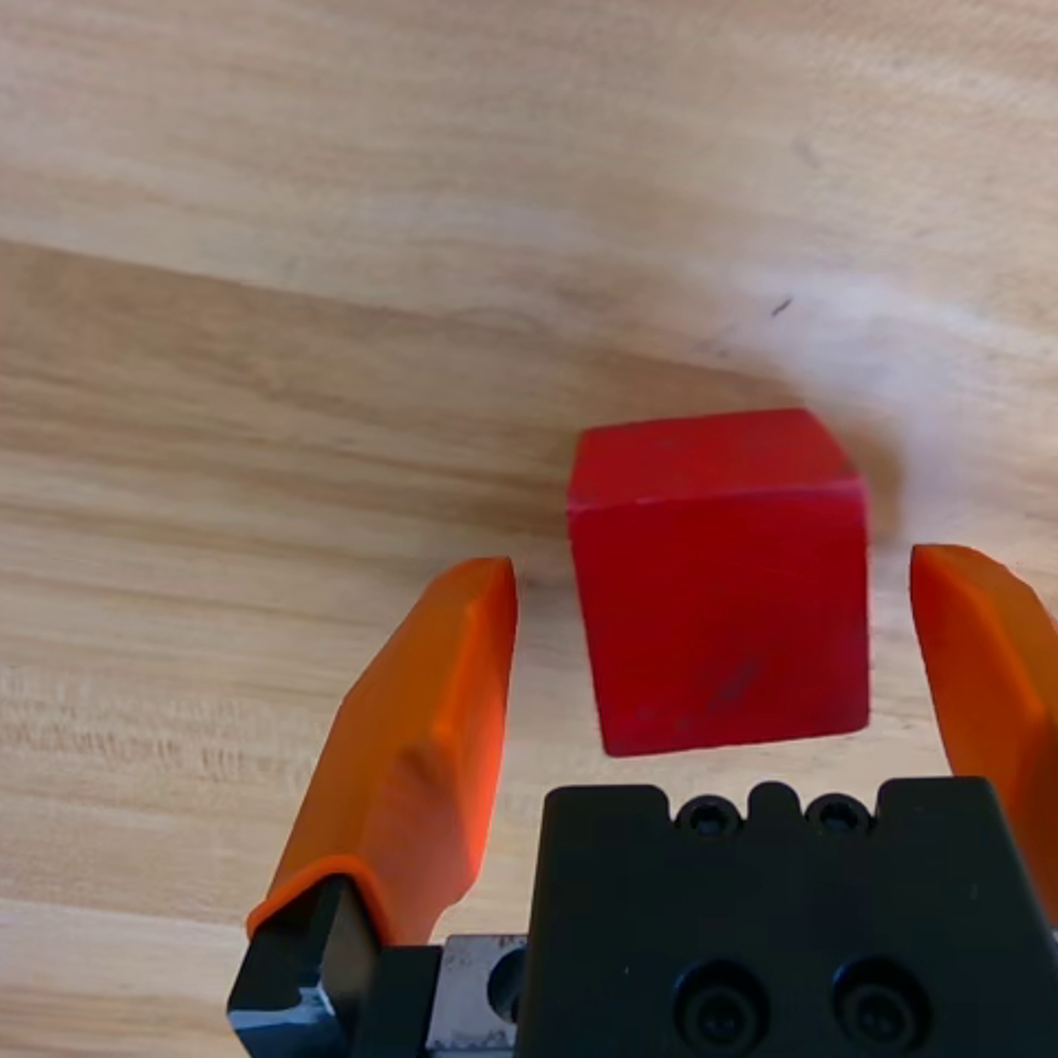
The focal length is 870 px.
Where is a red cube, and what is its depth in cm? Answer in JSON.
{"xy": [719, 541], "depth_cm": 11.3}
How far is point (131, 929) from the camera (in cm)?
18.9
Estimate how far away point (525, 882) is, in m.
0.188
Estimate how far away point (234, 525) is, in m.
0.155
